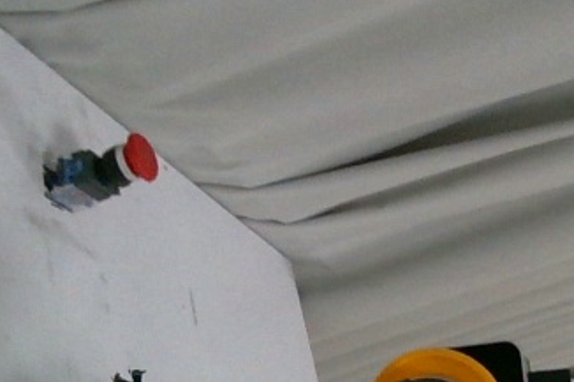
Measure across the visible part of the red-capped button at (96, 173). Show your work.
Actual span ≈ 8.3 cm
Opposite edges: (45, 191), (155, 154)
Apparent span = √((155 − 45)² + (191 − 154)²) = 116 px
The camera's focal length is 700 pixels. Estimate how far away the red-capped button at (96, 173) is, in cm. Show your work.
Distance = focal length × actual span / apparent span = 700 × 8.3 / 116 = 50.1 cm
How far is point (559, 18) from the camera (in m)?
0.614
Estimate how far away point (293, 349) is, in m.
0.942
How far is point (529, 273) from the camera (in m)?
1.102
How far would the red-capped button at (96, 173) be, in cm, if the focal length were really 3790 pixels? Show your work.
Distance = focal length × actual span / apparent span = 3790 × 8.3 / 116 = 271.2 cm
